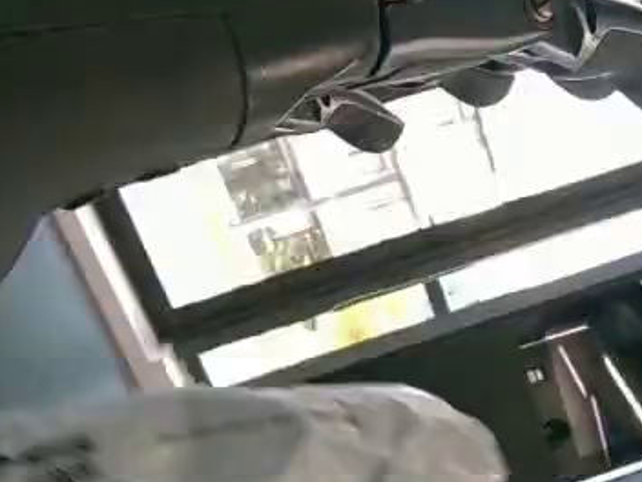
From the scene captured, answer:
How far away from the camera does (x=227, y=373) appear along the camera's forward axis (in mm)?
2332

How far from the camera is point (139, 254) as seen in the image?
88.06 inches

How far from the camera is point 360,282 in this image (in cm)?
217.2

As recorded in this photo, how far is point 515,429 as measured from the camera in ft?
1.50

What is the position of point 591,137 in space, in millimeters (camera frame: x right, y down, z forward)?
(725, -282, 2032)

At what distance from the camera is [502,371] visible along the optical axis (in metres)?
0.45

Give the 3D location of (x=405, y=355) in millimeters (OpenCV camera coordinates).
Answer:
(50, 67, 456)

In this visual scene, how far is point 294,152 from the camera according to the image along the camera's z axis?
7.022 feet

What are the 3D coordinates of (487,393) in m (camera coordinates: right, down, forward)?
(0.099, 0.091, 0.454)

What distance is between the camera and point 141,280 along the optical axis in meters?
2.25

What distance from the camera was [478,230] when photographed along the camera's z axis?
2095mm

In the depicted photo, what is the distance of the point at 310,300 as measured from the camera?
219.8cm
